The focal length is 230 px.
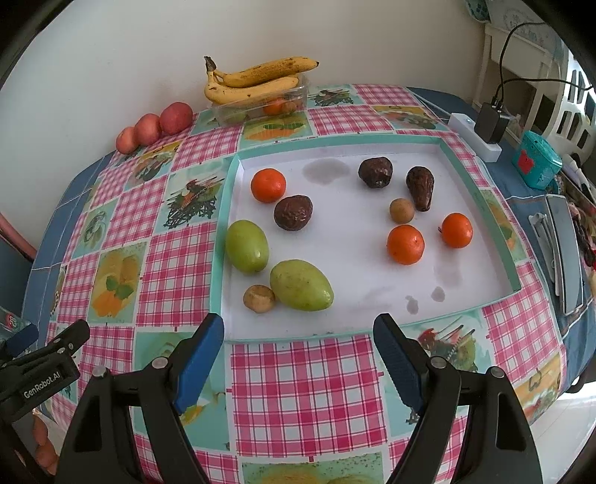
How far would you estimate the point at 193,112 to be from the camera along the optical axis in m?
0.450

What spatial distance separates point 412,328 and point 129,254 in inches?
13.96

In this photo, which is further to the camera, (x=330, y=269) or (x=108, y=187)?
(x=108, y=187)

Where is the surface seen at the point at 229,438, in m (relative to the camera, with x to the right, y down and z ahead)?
(-0.058, 0.157, 0.143)

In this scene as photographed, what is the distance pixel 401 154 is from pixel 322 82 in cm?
31.5

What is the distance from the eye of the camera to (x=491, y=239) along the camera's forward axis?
18.7 cm

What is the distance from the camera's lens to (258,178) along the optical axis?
236 millimetres

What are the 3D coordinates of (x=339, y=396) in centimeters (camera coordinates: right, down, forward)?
(3.4, 11.3, 15.7)

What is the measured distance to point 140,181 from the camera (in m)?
0.335

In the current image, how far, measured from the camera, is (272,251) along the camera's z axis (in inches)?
8.98

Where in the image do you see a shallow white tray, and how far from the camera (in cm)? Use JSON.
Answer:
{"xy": [335, 309], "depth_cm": 19.3}

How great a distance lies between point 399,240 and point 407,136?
17.5cm

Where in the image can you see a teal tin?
[536, 160]

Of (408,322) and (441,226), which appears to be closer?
(408,322)

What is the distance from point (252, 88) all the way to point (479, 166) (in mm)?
399

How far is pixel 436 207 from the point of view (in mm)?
228

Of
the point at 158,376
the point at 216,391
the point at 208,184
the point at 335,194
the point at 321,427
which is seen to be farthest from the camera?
the point at 208,184

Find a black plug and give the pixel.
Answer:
(492, 123)

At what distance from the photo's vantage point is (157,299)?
22.1 centimetres

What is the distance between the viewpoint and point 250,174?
289 mm
